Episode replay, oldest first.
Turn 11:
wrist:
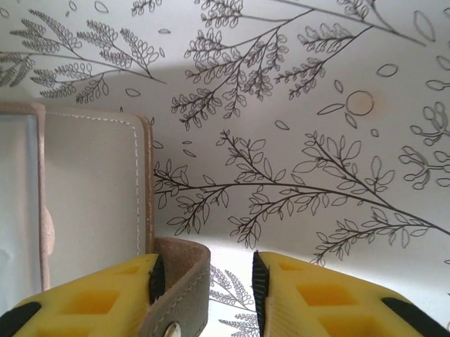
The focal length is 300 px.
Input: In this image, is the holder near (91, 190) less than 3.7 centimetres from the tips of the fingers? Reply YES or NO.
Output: NO
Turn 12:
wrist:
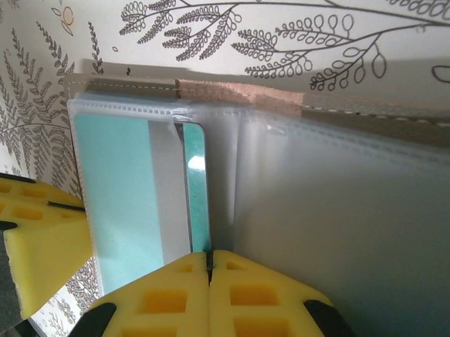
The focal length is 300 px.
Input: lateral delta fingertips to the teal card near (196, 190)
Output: Left by 0.4 centimetres
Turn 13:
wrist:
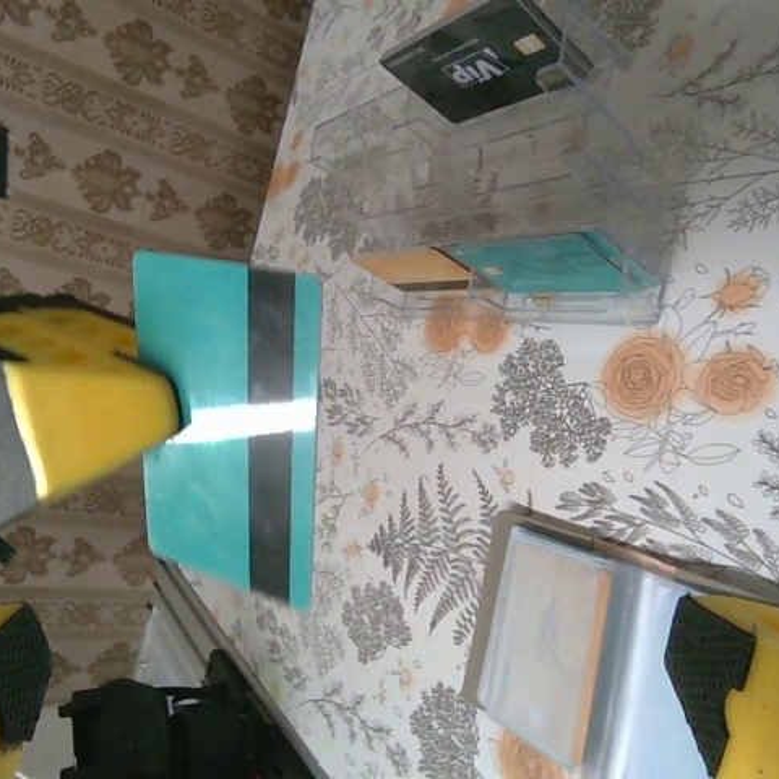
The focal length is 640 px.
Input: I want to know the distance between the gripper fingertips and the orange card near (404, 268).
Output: 32.8 centimetres
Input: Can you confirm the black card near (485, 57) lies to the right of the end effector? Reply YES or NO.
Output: YES
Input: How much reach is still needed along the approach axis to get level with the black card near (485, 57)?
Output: 24.0 centimetres
